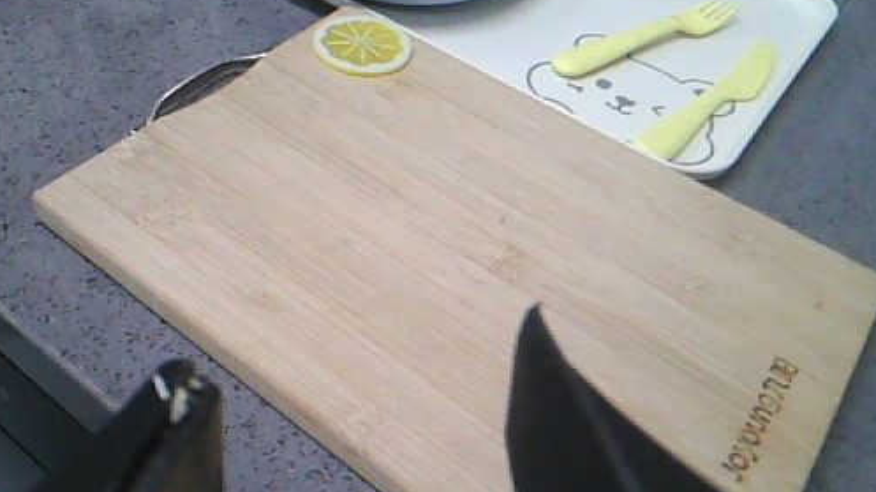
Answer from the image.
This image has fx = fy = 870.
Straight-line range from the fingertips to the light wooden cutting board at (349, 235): 28.2 cm.
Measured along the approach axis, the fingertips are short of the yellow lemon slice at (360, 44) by 39.8 cm.
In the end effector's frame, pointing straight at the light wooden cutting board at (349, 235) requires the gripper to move down.
